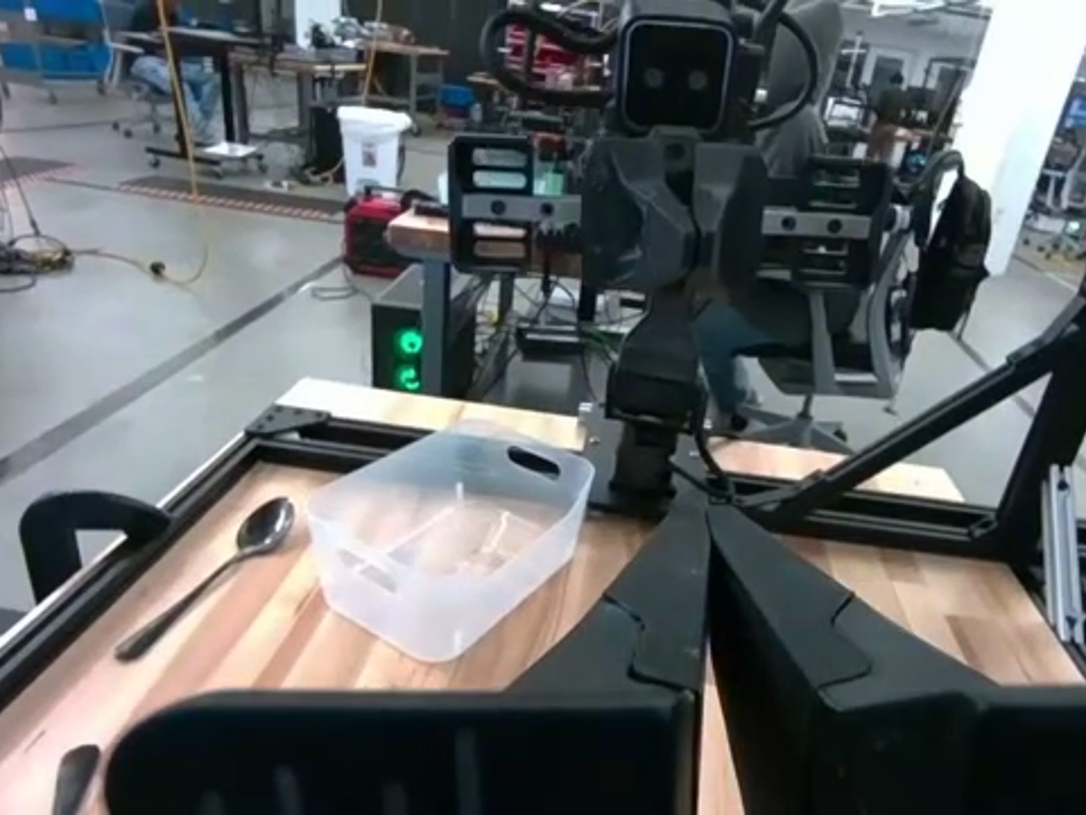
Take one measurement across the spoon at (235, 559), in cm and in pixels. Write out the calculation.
Actual span ≈ 16.5 cm
Edges: (135, 660), (290, 505)
Span in the image = √((290 - 135)² + (660 - 505)²) = 219 px
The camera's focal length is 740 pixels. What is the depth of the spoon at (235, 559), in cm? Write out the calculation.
Depth = focal length · actual span / span in the image = 740 · 16.5 / 219 = 55.8 cm
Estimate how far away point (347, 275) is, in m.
3.941
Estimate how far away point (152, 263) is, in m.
3.711
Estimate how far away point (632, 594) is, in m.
0.075
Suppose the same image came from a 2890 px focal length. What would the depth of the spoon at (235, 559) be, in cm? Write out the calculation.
Depth = focal length · actual span / span in the image = 2890 · 16.5 / 219 = 217.7 cm
